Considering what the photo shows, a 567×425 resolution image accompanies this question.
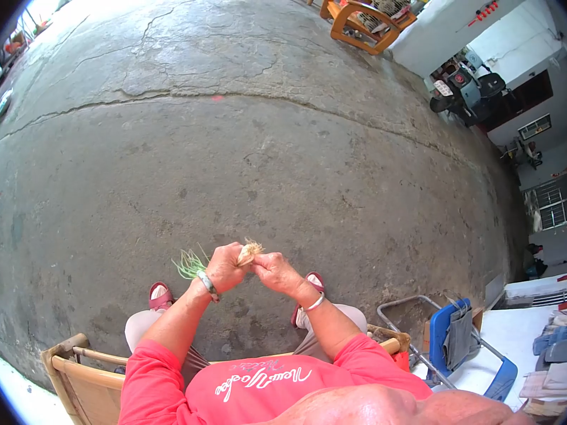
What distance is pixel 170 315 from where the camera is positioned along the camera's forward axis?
1.034ft

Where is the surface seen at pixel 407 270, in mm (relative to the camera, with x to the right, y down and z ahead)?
(723, 339, 1100)

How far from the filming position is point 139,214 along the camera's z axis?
2.469 feet

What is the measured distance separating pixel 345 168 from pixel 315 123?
0.31 metres

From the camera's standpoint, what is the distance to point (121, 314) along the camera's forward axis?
0.63m

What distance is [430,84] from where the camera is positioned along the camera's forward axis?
2163 mm

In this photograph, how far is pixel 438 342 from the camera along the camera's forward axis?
60.7 cm

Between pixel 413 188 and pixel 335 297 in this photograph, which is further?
pixel 413 188

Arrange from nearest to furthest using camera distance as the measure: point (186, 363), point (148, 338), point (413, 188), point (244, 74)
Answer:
point (148, 338) < point (186, 363) < point (244, 74) < point (413, 188)

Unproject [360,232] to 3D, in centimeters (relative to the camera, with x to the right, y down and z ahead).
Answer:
(38.7, 9.9, 105.6)

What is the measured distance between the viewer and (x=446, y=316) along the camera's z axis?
0.65m

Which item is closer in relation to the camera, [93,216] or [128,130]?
[93,216]

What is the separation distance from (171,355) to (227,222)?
0.63 metres

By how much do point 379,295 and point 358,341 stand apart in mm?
758

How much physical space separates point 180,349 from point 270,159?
870 mm

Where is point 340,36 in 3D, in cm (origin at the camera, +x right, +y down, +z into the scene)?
(54.0, -173.4, 156.9)

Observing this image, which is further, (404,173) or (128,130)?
(404,173)

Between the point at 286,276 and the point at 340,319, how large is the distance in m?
0.14

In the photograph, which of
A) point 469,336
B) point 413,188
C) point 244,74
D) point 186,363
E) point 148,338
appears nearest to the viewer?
point 148,338

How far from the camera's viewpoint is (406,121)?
1.54m

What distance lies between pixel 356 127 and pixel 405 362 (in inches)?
51.41

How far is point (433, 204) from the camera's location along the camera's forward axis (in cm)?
134.0

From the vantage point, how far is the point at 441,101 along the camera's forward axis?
1.62 metres
